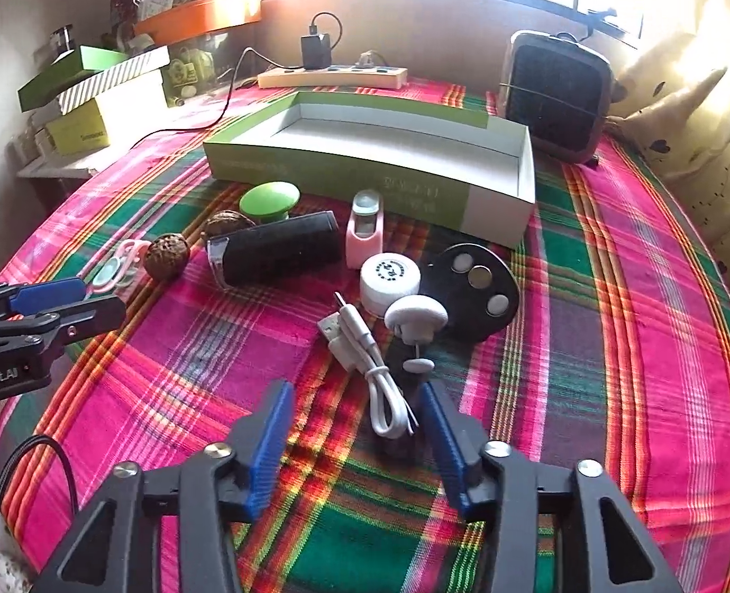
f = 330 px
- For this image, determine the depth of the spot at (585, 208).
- Approximately 22.4 cm.
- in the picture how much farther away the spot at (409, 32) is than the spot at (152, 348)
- Approximately 33.6 cm.
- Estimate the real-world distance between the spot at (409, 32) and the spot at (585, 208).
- Approximately 51.4 cm.
